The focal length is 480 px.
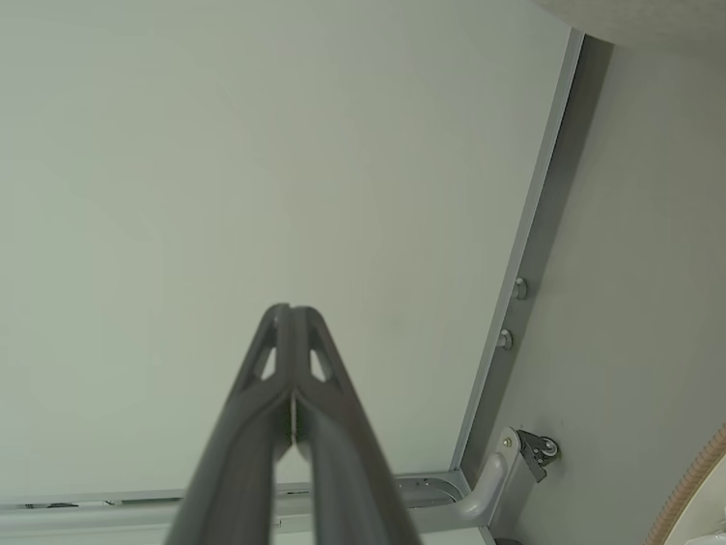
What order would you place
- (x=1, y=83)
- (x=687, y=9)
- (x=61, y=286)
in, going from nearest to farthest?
1. (x=687, y=9)
2. (x=1, y=83)
3. (x=61, y=286)

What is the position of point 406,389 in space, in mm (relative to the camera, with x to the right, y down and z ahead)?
(73, 202, 837)

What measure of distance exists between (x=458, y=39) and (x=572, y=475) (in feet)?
2.062

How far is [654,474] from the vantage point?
612 millimetres

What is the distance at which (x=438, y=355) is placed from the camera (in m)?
0.818

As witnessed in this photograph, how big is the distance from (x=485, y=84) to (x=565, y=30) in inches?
4.25

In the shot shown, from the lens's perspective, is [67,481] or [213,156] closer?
[213,156]

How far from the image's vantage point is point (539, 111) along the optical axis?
2.167 feet

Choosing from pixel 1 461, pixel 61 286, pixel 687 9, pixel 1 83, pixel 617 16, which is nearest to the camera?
pixel 687 9

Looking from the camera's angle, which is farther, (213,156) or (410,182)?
(410,182)

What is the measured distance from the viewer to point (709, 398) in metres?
0.548

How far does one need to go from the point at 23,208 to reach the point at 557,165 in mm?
764

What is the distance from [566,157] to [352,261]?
0.352 metres

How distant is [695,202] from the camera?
564 mm

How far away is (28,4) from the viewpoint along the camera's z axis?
452 millimetres

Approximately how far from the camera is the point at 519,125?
2.176ft

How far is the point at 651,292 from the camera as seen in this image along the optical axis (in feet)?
2.029

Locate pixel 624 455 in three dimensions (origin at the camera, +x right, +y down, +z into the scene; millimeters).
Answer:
(328, 234, 658)

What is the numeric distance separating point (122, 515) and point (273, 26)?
0.779 metres

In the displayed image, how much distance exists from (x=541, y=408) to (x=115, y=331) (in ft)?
2.229

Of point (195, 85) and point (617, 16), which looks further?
point (195, 85)

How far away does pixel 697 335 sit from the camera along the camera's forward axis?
1.843 ft

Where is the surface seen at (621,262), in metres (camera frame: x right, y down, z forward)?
(0.323, -0.012, 0.663)
